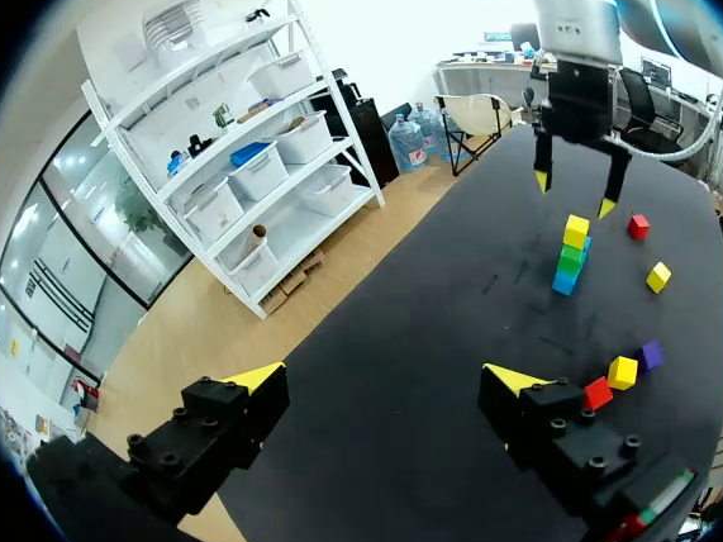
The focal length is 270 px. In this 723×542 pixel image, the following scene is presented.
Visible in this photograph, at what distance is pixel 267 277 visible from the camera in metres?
1.505

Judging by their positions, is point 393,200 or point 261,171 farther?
point 393,200

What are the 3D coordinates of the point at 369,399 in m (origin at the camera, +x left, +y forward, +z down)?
(-0.008, 0.313, 0.164)

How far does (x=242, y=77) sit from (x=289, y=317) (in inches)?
61.11

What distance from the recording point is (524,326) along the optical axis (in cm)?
29.3

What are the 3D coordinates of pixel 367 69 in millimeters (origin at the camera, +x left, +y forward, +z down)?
(-17, 1808, -1729)

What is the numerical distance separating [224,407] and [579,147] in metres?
0.835

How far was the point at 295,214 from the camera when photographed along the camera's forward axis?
187.0 cm

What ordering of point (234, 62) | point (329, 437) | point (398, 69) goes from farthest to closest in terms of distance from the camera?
1. point (398, 69)
2. point (234, 62)
3. point (329, 437)

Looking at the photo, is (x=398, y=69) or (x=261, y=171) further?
(x=398, y=69)

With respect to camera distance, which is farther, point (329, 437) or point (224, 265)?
point (224, 265)

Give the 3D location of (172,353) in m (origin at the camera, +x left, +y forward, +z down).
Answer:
(1.523, 1.669, 0.654)

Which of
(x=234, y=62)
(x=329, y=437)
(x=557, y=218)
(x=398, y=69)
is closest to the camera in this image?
(x=329, y=437)

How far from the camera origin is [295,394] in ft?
1.154

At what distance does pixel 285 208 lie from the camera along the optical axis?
6.126 ft

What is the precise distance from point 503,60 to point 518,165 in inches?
84.98

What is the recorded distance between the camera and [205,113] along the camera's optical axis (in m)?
1.225

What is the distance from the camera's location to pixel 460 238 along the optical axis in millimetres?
432

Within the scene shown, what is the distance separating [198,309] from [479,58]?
3.438m

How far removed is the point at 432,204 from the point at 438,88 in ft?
5.374

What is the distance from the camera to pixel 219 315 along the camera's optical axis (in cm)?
174.7

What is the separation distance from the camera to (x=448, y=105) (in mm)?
1379

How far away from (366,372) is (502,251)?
279mm
